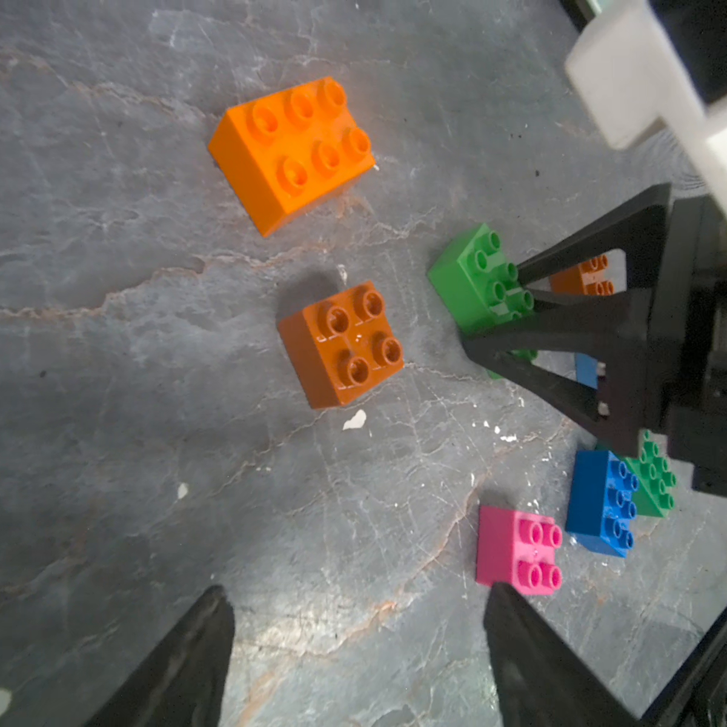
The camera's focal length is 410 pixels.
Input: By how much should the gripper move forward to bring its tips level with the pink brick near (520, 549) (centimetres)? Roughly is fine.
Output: 6
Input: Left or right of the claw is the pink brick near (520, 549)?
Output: right
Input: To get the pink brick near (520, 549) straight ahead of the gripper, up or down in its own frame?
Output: down
